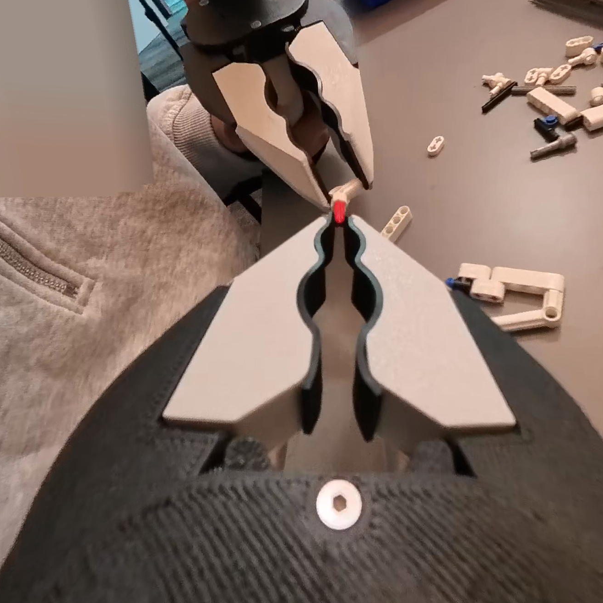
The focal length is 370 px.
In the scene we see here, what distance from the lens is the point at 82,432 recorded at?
71 millimetres

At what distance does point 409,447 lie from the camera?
75 mm

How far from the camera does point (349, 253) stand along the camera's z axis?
0.419 feet

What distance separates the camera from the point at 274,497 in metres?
0.056

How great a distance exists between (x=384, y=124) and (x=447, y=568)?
0.962 ft

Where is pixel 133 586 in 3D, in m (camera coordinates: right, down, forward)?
(-0.018, 0.032, 0.051)

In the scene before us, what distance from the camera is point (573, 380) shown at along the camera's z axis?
144mm

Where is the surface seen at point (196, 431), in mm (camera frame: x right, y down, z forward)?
(-17, 21, 70)

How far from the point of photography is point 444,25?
303 millimetres

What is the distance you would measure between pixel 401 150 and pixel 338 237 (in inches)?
3.39

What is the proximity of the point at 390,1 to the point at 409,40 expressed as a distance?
11.2cm

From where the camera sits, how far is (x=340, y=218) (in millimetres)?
141

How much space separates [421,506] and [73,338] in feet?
0.643

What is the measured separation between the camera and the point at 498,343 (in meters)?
0.077

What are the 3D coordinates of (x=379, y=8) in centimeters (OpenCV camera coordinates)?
(9.4, -34.6, 38.0)

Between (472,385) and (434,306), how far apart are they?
0.022 m

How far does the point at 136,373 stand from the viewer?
0.259 feet
